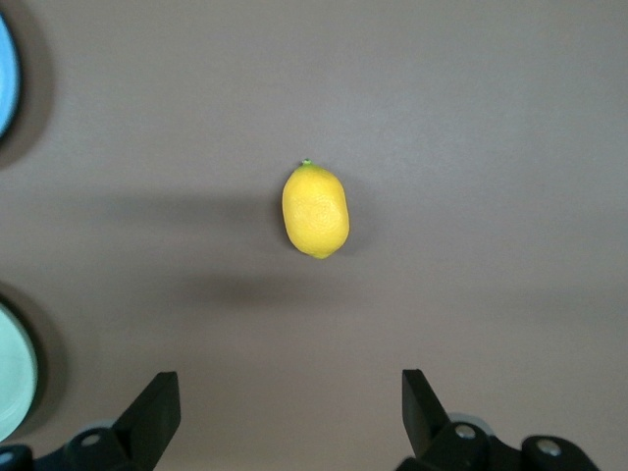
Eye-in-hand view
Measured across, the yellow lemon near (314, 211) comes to 59 mm.
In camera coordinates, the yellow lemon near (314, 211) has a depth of 336 mm.
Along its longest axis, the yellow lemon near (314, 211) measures 97 mm.
